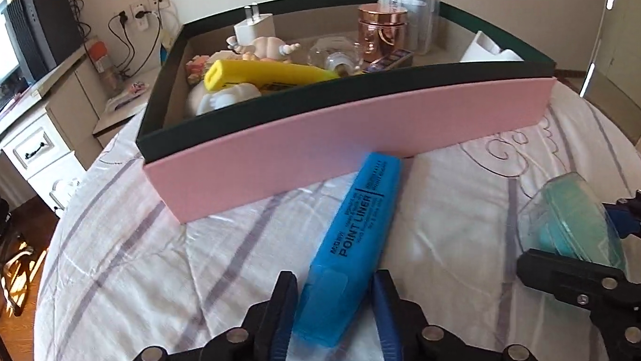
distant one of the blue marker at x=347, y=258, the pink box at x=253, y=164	the pink box
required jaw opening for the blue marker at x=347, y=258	2.5 cm
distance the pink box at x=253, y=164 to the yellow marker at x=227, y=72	5.1 cm
